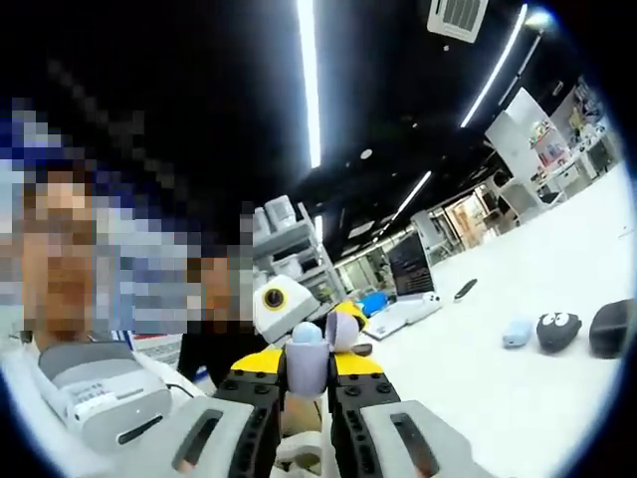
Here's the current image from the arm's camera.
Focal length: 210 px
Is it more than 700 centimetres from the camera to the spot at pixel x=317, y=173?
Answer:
no
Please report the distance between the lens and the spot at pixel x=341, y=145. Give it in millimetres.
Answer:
~2684 millimetres
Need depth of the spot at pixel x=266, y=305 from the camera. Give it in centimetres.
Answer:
~23.9 centimetres
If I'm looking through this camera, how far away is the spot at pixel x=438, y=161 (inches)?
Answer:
~150.6 inches
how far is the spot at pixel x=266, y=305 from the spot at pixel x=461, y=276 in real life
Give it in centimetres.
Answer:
~82.2 centimetres
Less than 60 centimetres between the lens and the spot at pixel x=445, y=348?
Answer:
yes
